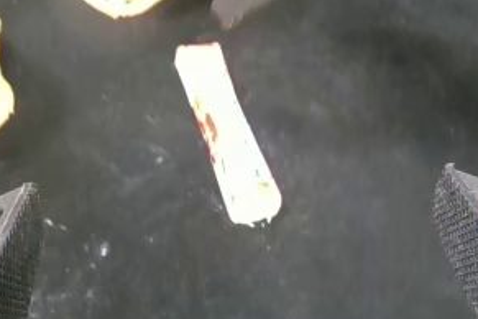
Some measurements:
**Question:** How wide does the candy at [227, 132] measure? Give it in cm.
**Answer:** Approx. 2.9 cm.

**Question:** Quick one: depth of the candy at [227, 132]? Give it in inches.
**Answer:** Approx. 12.9 in.

